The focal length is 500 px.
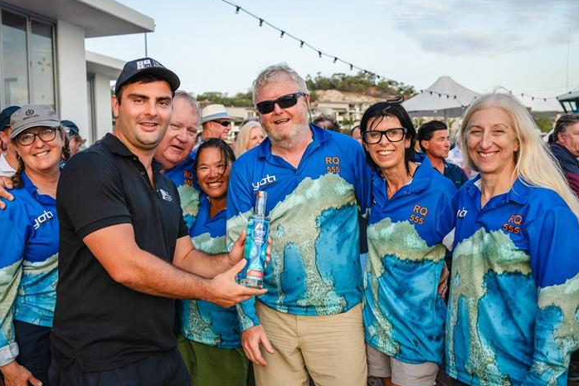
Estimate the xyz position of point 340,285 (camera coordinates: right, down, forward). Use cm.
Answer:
(29, 53, 286)

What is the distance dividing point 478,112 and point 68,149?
271 centimetres

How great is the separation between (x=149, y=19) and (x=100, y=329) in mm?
11808

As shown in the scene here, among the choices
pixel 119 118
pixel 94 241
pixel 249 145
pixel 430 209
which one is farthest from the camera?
pixel 249 145

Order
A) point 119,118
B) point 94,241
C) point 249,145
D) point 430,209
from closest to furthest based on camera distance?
point 94,241, point 119,118, point 430,209, point 249,145

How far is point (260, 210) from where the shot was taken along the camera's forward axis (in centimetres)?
248

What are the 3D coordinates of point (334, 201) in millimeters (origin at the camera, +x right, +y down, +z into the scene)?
(260, 48, 2893)

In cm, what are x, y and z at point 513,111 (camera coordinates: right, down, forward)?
(107, -39, 244)

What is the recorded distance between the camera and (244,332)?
2851 millimetres

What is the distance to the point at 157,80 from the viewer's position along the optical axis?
7.48ft

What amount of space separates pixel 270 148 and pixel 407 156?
0.82 metres

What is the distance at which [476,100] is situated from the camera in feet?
8.39

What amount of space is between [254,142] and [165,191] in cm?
249

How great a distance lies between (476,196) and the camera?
2504 millimetres

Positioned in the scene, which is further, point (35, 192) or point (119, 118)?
point (35, 192)

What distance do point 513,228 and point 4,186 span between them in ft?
8.61

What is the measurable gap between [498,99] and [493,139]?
0.78 ft

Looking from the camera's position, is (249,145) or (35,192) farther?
(249,145)

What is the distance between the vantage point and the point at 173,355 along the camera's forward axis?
2.32 metres

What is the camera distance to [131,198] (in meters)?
2.07

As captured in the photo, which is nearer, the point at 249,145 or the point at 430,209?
the point at 430,209

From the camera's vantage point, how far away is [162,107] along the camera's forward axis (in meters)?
2.28

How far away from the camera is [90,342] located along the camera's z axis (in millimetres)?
2010
